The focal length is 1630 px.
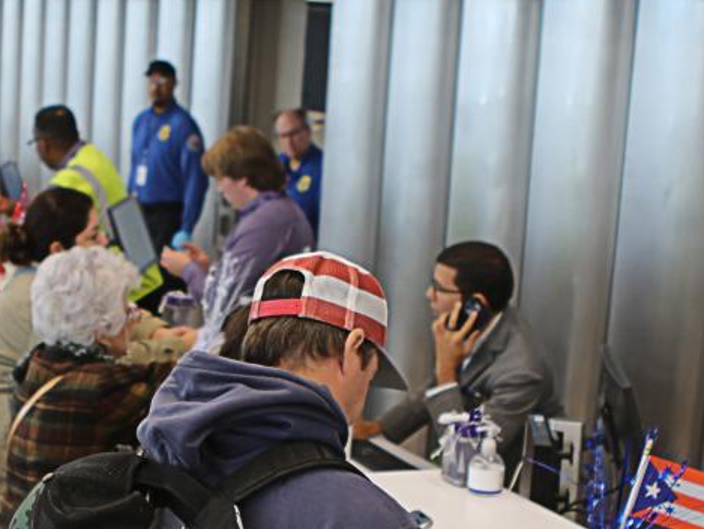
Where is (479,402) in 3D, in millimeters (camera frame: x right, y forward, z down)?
(377, 4894, 410)

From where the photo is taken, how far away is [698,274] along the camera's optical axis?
6.68 metres

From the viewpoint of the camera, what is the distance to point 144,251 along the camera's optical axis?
6.80m

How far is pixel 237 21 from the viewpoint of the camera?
37.6ft

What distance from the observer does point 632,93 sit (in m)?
7.10

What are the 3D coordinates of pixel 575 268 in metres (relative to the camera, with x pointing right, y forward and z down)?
(0.99, 7.45, 0.02)

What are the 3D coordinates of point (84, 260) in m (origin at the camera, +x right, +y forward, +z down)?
(-0.65, 3.93, -0.01)

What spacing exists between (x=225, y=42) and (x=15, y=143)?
5.09m

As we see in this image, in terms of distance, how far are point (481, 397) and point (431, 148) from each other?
3.87 meters

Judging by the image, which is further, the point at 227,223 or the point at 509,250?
the point at 227,223

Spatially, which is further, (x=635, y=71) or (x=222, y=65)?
(x=222, y=65)

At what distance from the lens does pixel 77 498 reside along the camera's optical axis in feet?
6.87

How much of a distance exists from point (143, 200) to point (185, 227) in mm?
418

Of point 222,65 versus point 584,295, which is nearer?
point 584,295

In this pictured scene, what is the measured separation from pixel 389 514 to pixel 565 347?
5.35 m

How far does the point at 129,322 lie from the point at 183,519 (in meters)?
2.00

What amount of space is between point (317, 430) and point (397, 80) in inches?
266

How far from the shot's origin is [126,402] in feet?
12.1

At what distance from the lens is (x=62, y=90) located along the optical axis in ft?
47.2

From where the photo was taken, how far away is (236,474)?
220 cm

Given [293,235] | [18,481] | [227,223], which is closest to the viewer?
[18,481]

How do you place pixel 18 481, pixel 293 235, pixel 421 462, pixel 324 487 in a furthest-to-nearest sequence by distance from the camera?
pixel 293 235 > pixel 421 462 > pixel 18 481 > pixel 324 487

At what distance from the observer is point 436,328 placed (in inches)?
195
